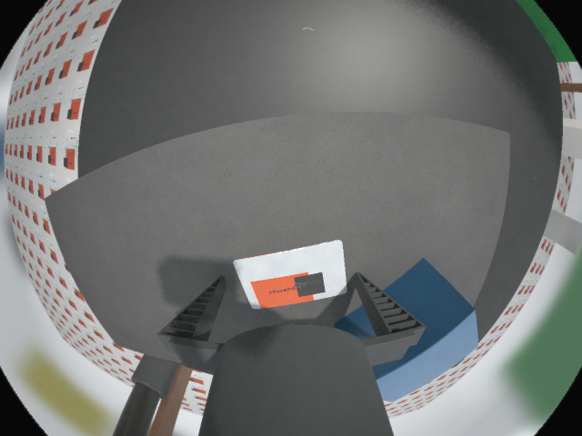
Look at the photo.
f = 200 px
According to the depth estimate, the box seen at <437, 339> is 0.093 metres from the camera.
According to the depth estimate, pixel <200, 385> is 1.659 metres from the camera.
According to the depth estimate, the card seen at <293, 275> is 0.158 metres from the camera.
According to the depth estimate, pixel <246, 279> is 0.158 metres from the camera.
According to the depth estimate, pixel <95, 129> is 0.112 metres from the camera.
